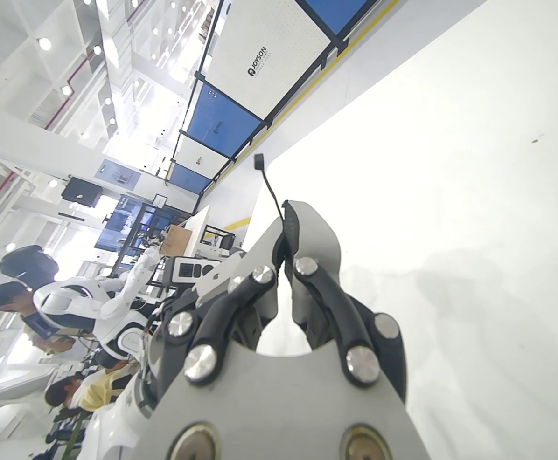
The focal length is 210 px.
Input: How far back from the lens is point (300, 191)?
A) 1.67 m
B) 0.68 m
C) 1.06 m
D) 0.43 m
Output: D
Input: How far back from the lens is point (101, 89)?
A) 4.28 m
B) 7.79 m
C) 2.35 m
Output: A
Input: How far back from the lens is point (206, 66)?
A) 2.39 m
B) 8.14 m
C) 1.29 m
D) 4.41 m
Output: A
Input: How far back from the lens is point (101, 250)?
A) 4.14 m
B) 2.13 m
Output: A
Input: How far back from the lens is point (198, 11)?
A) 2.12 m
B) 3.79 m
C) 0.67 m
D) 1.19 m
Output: B
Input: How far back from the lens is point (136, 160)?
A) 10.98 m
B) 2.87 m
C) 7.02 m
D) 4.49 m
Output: D
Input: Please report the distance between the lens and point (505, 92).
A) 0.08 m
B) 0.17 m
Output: B
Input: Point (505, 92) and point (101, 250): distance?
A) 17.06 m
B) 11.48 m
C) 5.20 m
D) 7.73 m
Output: C
